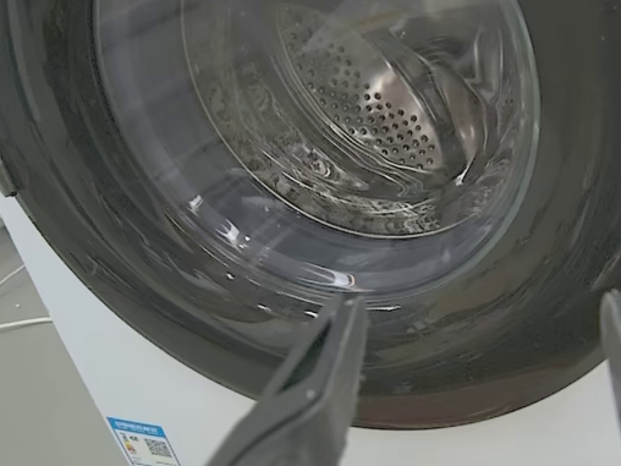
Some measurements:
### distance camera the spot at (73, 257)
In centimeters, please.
The camera is 54.7 cm from the spot at (73, 257).

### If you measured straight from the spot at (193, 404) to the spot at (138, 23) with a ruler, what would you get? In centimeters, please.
Roughly 36.3 cm in a straight line.

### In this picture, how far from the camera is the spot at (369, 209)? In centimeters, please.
It's 49.1 cm away.

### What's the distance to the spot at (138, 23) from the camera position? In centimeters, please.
47.1 cm from the camera.

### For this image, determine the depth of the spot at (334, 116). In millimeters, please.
Estimated at 471 mm.

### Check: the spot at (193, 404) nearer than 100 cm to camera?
yes

